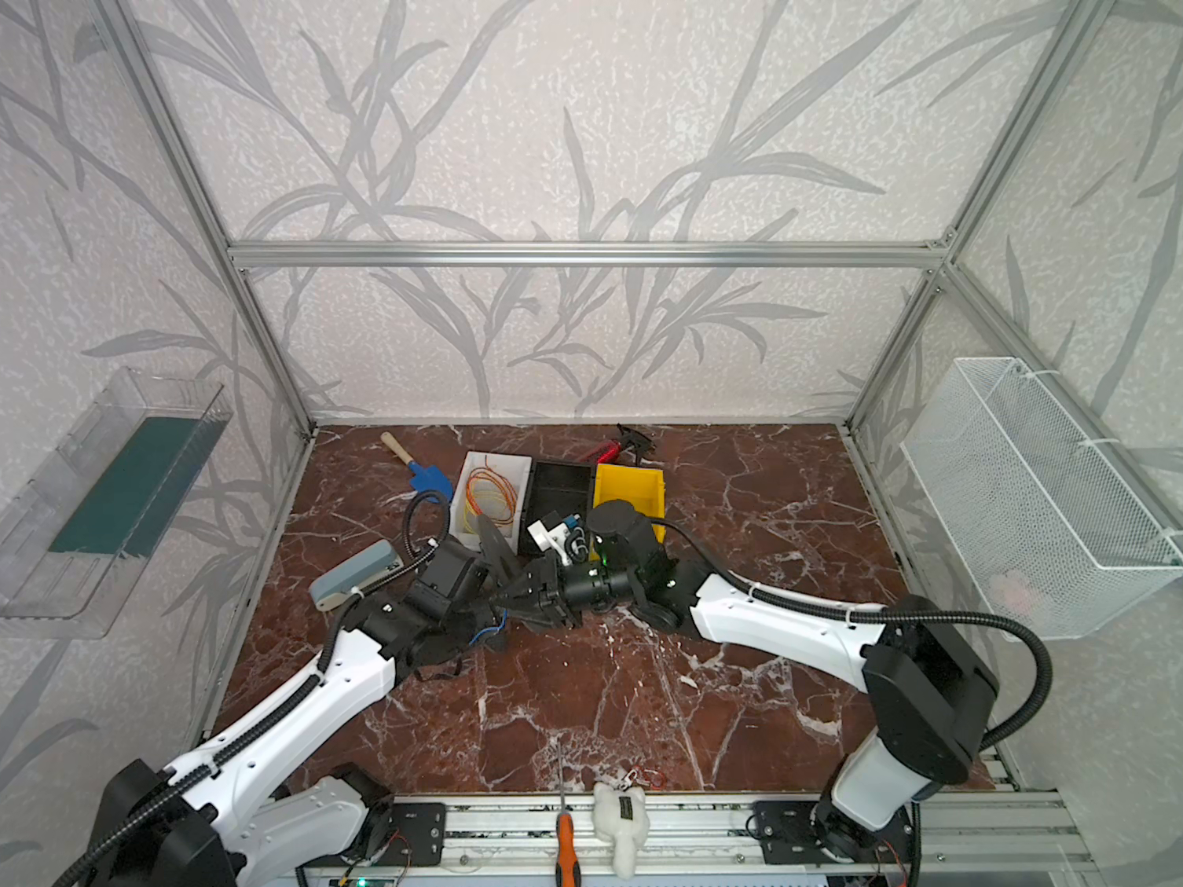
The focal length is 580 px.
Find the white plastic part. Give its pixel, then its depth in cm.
(620, 815), 73.5 cm
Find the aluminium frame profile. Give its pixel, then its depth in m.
(873, 256), 0.962 m
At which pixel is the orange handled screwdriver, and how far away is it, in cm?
(568, 877), 69.9 cm
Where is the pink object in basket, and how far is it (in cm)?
(1012, 588), 74.5 cm
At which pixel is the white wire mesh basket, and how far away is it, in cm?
(1060, 535), 63.3 cm
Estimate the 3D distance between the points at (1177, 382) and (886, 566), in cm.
47.8
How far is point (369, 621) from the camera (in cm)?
55.9
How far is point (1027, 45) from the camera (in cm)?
76.2
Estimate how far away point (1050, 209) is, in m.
0.797
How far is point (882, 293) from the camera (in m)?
1.052
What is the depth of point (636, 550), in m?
0.630
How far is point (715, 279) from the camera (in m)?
1.034
